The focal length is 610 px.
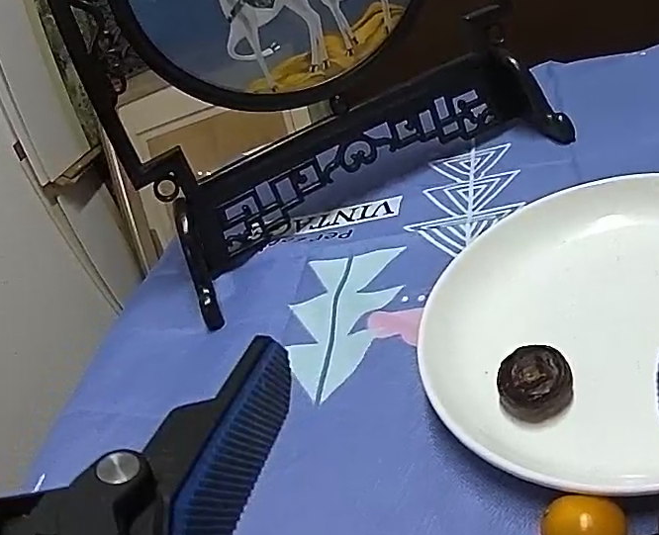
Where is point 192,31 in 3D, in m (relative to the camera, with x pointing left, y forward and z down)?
(0.125, 0.489, -0.196)

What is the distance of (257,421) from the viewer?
0.108m

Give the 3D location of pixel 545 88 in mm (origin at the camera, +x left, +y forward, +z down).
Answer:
(-248, 652, -208)

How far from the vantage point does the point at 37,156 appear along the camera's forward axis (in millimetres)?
1383

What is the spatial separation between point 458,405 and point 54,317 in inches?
52.20

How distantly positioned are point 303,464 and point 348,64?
353 mm

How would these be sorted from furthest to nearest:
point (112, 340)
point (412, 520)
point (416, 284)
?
point (112, 340) → point (416, 284) → point (412, 520)

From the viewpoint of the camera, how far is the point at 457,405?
0.314 meters

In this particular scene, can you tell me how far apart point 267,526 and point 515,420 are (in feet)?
0.501

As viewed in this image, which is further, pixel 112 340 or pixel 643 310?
pixel 112 340

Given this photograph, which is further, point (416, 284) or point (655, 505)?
point (416, 284)

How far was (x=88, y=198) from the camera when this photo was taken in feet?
5.100

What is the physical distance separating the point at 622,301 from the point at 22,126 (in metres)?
1.424

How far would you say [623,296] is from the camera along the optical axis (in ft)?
1.140

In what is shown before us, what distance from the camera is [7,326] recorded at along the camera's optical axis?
1.269m

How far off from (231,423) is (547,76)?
0.686 m

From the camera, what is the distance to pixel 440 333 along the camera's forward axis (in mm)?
358

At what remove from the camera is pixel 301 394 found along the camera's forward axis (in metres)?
0.412

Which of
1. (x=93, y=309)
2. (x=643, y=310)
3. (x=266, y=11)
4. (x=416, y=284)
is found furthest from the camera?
(x=93, y=309)

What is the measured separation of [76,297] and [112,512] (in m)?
1.536

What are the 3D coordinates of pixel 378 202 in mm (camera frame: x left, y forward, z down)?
(-47, 586, -63)

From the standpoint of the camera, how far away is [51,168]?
1430 millimetres

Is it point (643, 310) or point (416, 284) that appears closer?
point (643, 310)
